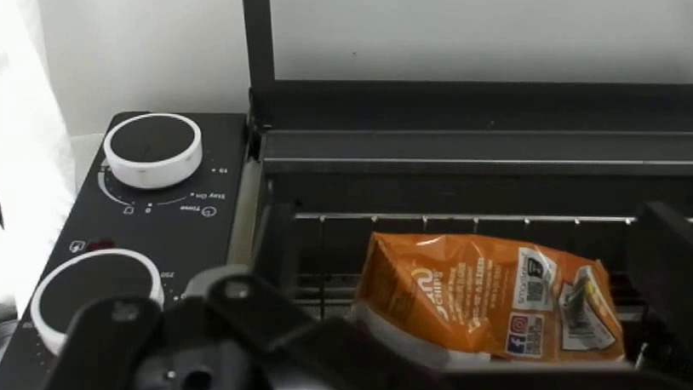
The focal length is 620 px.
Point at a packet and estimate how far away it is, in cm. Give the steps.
Location: (478, 291)
Edge pixels: (360, 279), (616, 315)
Size in pixels = √((616 - 360)² + (315 - 279)²) = 259 px
Real size ≈ 11.7 cm
Distance from the camera = focal length · real size / size in pixels = 620 · 11.7 / 259 = 28.0 cm
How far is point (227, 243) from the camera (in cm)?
26.2
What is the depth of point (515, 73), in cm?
35.6
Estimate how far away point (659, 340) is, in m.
0.375
